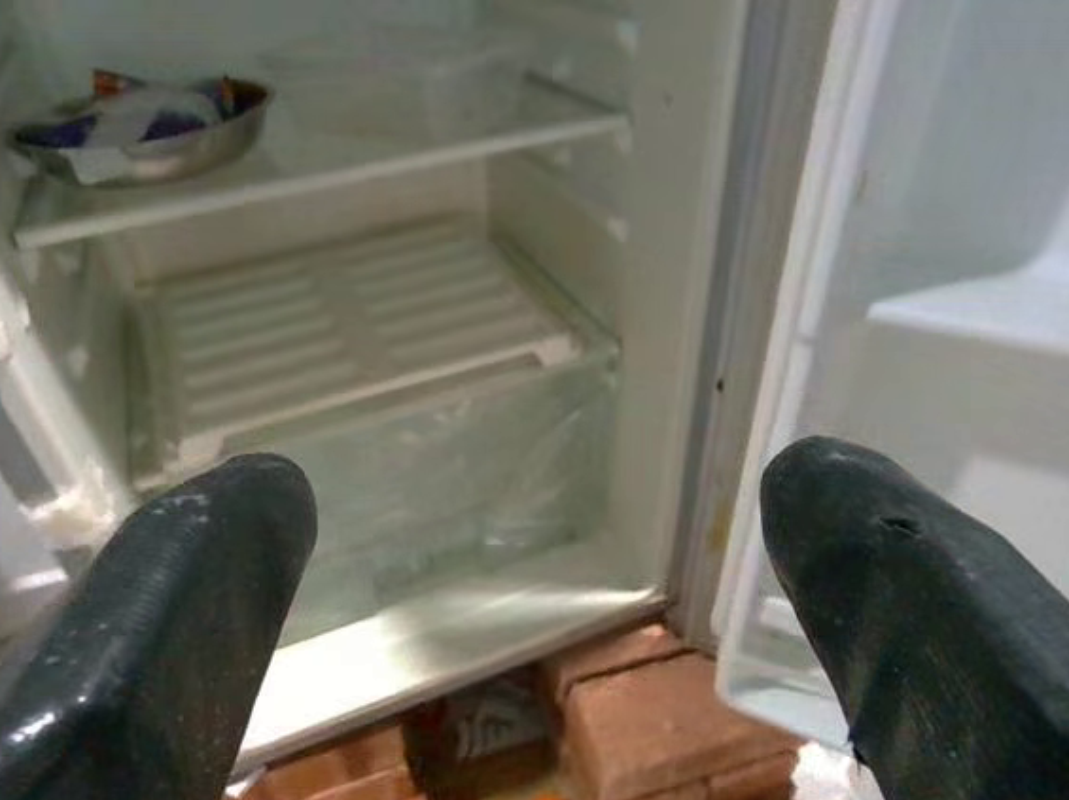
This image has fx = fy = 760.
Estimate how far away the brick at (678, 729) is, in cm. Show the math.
Physical size ≈ 10.5 cm
Opposite edges: (659, 663), (693, 779)
Size in the image = sqrt((693 - 659)^2 + (779 - 663)^2) = 121 px
Depth = focal length * physical size / size in the image = 760 * 10.5 / 121 = 66.0 cm
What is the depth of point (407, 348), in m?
0.593
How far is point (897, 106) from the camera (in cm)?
33.0
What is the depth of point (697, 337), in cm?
53.7
